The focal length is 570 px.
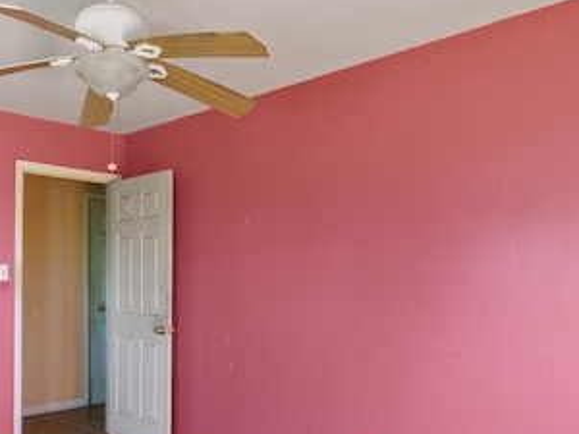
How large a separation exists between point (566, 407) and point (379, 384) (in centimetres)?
89

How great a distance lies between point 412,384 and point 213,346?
1.50m

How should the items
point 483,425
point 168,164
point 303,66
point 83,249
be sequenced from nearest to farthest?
1. point 483,425
2. point 303,66
3. point 168,164
4. point 83,249

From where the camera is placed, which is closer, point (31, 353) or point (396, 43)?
point (396, 43)

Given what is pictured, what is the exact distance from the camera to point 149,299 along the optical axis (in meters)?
4.14

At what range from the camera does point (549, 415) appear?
2593 mm

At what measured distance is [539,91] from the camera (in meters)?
2.76

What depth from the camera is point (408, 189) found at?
3101 millimetres

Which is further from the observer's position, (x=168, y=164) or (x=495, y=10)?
(x=168, y=164)

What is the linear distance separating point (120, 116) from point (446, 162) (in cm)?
244

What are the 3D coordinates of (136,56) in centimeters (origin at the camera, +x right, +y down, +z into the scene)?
(-53, -54, 197)

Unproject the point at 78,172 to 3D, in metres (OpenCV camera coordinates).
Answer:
(-1.67, -0.35, 4.39)

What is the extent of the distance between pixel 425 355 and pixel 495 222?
730 millimetres

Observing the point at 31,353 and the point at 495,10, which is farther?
the point at 31,353

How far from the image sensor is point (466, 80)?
9.75ft

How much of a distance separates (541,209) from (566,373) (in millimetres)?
718

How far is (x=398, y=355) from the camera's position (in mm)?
3041

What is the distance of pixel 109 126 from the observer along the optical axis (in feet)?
14.9

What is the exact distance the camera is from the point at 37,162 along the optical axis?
4.14 metres

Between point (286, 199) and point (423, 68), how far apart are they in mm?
1058

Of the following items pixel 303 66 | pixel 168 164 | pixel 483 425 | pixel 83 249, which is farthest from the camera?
pixel 83 249

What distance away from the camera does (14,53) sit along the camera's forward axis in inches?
117

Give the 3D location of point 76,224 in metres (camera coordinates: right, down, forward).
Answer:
(-2.16, 0.08, 5.56)
